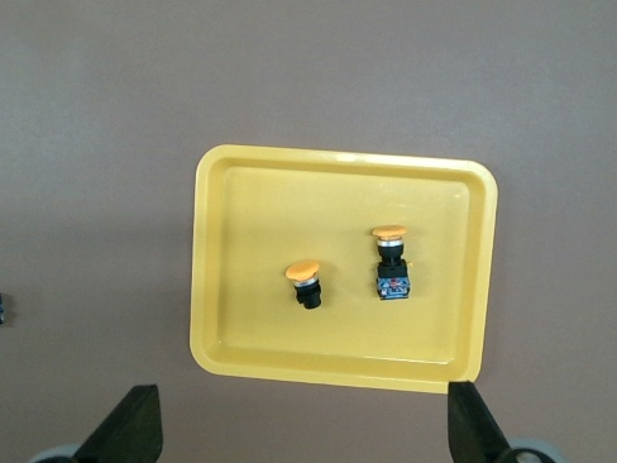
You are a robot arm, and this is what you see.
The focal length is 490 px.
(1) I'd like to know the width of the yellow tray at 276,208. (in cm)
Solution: Approximately 33.2 cm
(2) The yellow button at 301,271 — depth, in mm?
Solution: Approximately 546 mm
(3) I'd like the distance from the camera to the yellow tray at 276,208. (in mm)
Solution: Approximately 571 mm
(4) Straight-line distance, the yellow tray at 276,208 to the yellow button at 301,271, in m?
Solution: Approximately 0.081 m
